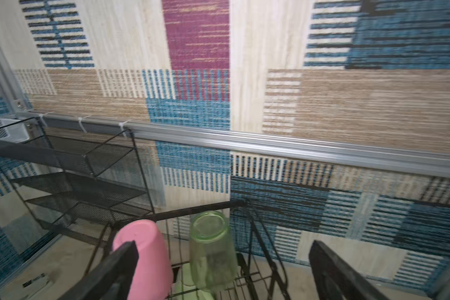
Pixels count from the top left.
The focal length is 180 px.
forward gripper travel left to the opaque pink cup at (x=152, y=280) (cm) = 8.8
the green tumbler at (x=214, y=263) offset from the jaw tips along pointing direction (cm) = 11.9
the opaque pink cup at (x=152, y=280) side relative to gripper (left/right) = left
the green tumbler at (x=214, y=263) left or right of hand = left
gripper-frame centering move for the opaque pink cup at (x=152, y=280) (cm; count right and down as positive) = [-10.1, 17.5]
